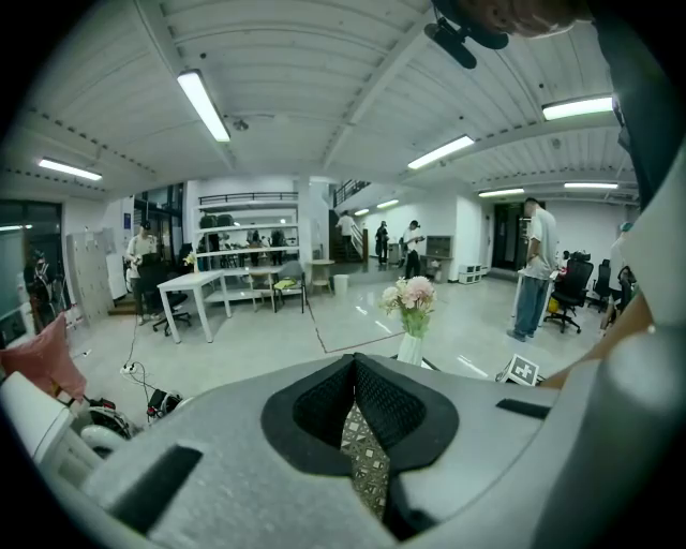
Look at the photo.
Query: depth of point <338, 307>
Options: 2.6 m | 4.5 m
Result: 2.6 m
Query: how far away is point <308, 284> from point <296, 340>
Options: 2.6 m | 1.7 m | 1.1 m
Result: 1.7 m
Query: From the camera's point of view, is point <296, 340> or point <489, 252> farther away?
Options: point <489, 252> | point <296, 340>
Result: point <489, 252>
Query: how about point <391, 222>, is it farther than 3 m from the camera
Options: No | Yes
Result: Yes
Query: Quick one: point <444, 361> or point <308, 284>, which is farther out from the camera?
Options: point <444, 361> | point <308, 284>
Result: point <308, 284>
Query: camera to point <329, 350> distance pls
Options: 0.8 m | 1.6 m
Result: 1.6 m
